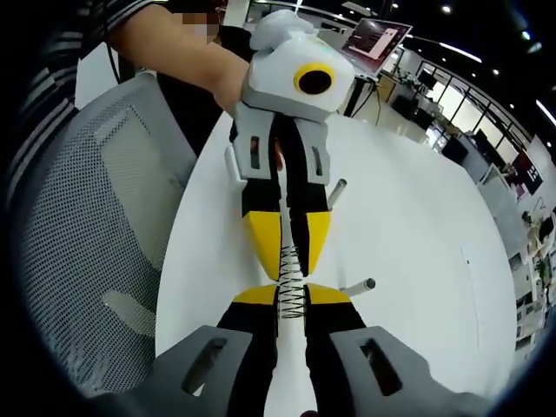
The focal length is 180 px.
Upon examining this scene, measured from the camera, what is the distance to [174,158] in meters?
0.234

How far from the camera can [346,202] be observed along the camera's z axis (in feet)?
0.927

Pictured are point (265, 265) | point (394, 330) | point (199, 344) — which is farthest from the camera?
point (394, 330)

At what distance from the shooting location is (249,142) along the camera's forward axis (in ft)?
0.399

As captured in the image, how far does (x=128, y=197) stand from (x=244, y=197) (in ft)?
0.523

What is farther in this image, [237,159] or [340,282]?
[340,282]

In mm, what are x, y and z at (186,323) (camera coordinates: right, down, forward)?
(-101, 120, 139)

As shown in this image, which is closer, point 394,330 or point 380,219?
point 394,330

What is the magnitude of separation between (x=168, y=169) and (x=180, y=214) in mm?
70

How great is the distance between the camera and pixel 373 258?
229mm

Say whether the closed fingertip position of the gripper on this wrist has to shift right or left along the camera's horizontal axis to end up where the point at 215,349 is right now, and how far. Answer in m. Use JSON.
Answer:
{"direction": "left", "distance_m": 0.030}

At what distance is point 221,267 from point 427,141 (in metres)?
4.628

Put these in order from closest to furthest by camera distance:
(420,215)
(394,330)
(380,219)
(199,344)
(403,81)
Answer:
1. (199,344)
2. (394,330)
3. (380,219)
4. (420,215)
5. (403,81)

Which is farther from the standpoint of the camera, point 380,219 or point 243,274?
point 380,219

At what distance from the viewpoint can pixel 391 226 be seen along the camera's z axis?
27.2 centimetres

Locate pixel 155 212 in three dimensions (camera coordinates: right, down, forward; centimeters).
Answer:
(-17.0, 0.8, 19.6)

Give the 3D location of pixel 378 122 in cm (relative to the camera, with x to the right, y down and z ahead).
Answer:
(164.3, -148.5, 271.6)

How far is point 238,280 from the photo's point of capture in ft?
0.597

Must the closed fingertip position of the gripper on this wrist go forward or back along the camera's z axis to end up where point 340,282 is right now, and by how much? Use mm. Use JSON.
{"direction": "forward", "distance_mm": 75}

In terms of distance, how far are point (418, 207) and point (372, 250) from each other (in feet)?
0.641

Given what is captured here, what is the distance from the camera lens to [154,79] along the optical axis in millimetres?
157

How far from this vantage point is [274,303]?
8.5cm

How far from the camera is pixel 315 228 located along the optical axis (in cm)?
12.9

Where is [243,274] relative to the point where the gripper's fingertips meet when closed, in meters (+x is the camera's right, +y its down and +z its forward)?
(-0.049, 0.013, 0.061)

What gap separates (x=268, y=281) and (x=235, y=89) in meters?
0.202

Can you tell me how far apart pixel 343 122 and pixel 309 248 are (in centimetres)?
47.0

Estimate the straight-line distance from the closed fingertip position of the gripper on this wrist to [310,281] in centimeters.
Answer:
7.8
